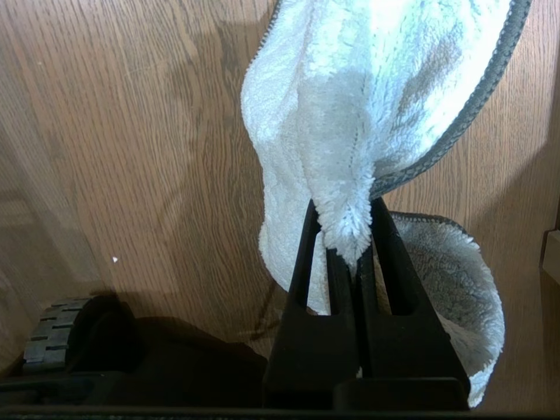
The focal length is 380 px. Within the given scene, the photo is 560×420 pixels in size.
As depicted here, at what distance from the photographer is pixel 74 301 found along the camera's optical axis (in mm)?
489

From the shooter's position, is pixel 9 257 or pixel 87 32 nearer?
pixel 87 32

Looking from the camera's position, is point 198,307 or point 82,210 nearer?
point 82,210

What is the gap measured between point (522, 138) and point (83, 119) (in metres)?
0.518

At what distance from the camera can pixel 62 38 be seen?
41.9 cm

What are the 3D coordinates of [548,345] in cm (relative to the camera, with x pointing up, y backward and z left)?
(-21.0, -53.8, -41.3)

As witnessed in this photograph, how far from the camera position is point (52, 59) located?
0.428 metres

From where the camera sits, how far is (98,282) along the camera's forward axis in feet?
1.790

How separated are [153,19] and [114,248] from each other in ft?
0.954

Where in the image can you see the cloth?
[371, 87]

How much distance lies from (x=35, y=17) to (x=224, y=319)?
427 mm

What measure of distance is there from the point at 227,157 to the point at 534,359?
55.9cm

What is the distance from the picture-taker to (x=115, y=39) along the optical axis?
415 mm

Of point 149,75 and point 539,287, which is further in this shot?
point 539,287

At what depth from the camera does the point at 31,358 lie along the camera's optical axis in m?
0.440

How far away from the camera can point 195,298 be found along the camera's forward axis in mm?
545

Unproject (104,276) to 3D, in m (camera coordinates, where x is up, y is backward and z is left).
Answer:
(-0.092, -0.541, 0.244)

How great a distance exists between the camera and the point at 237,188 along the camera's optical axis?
18.65 inches
